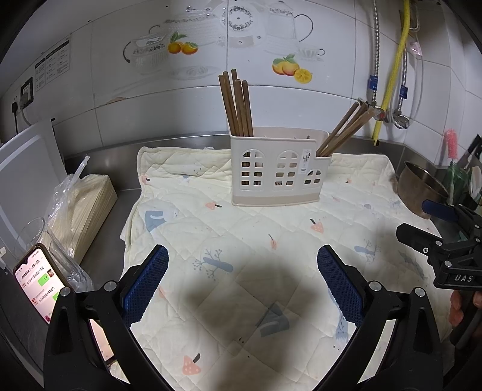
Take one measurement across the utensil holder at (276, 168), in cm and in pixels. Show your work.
Physical span ≈ 15.5 cm
Opposite edges: (280, 127), (282, 205)
Span in the image = sqrt((282 - 280)^2 + (205 - 127)^2) = 78 px
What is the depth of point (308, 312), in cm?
19.3
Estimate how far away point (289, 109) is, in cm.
40.0
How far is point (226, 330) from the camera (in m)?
0.177
